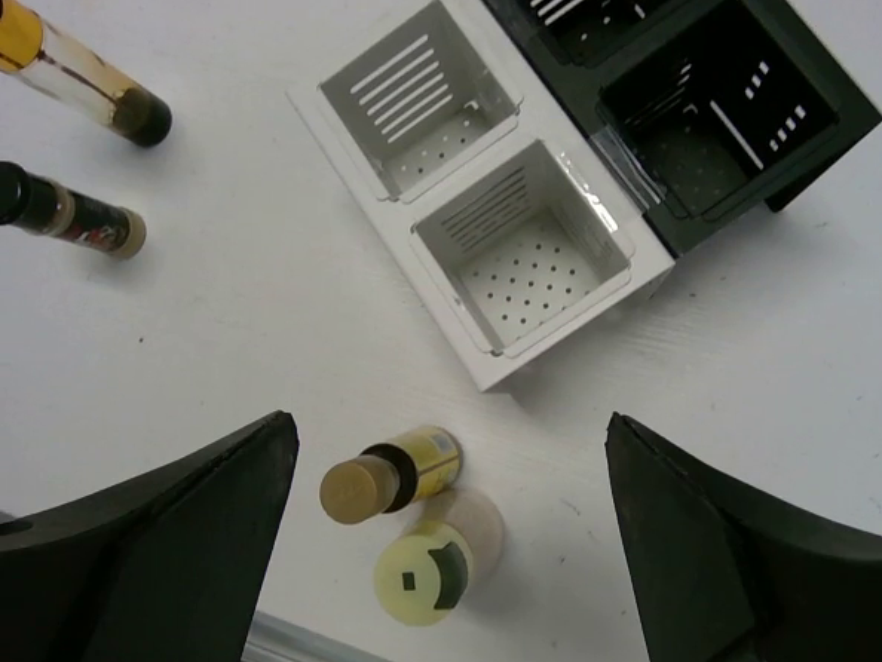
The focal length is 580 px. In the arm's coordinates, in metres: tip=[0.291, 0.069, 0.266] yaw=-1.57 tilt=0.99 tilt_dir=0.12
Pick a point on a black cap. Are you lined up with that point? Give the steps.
Black cap: pixel (27, 198)
Spot straight below the gripper: (532, 421)
Gap right in the picture ≈ -0.305 m
Gap up in the picture ≈ 0.136 m
Picture right, in the arm's axes = (cos(yaw), sin(yaw)) = (cos(-1.57), sin(-1.57)) = (0.001, -1.000)
Picture up, in the arm's axes = (-sin(yaw), cos(yaw)) = (1.000, 0.001)
Move = gap right × picture right + gap up × picture up = -0.305 × (0.001, -1.000) + 0.136 × (1.000, 0.001) = (0.136, 0.305) m
New position = tip + move = (0.291, 0.069) + (0.136, 0.305) = (0.427, 0.374) m
Length of the move = √(0.136² + 0.305²) = 0.334 m
Lined up (within 0.02 m)? 0.334 ≥ 0.02, so no
